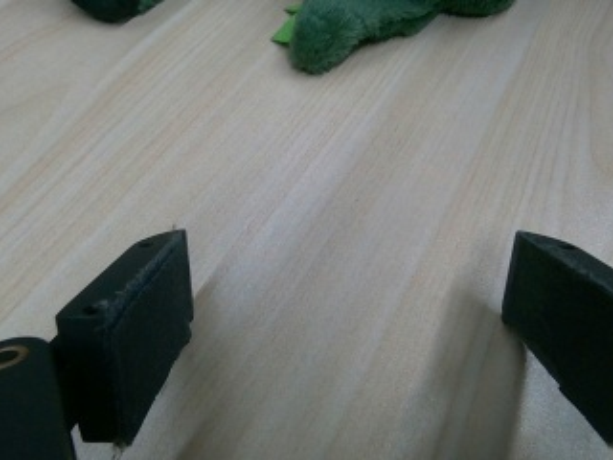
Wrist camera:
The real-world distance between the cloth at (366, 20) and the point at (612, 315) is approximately 4.5 inches.
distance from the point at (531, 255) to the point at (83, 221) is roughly 4.5 inches
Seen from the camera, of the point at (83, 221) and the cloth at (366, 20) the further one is the cloth at (366, 20).
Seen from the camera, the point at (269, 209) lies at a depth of 4.7 inches.
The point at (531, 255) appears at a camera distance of 3.2 inches.
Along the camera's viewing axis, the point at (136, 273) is 2.8 inches out.
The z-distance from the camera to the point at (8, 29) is 6.2 inches.
